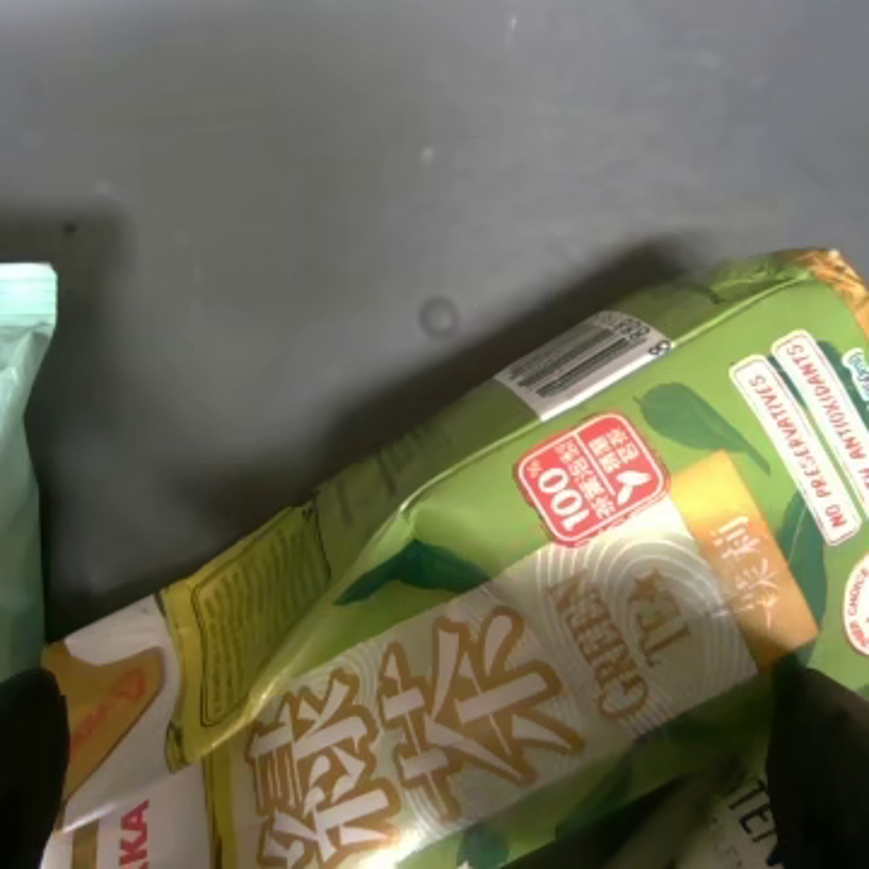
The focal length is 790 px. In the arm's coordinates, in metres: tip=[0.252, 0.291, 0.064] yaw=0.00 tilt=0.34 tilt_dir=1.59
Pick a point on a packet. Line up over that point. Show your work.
Packet: pixel (488, 631)
Where the gripper would land: (396, 714)
Offset right in the image ≈ 0.011 m
Offset up in the image ≈ 0.011 m
Image right, in the arm's axes = (cos(yaw), sin(yaw)) = (cos(0.00), sin(0.00)) = (1.000, 0.000)
Image up, in the arm's axes = (-sin(yaw), cos(yaw)) = (0.000, 1.000)
Move = offset right × image right + offset up × image up = 0.011 × (1.000, 0.000) + 0.011 × (0.000, 1.000) = (0.011, 0.011) m
New position = tip + move = (0.252, 0.291) + (0.011, 0.011) = (0.263, 0.302) m
Length of the move = √(0.011² + 0.011²) = 0.016 m
Lined up before moving (within 0.02 m)? 0.016 < 0.02, so yes
